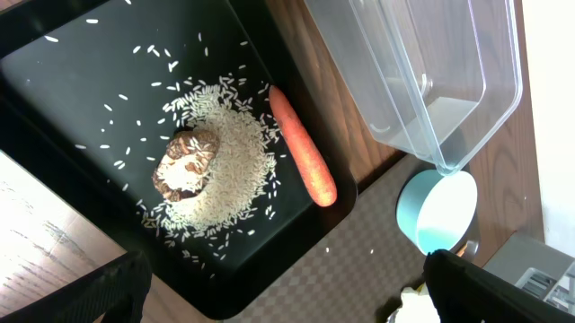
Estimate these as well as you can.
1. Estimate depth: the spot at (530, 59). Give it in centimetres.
46.1 centimetres
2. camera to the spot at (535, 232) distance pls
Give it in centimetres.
66.1 centimetres
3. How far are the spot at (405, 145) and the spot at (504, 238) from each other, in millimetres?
475 millimetres
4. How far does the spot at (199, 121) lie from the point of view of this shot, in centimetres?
24.6 centimetres
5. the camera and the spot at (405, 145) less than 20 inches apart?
Yes
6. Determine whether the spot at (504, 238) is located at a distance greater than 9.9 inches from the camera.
Yes
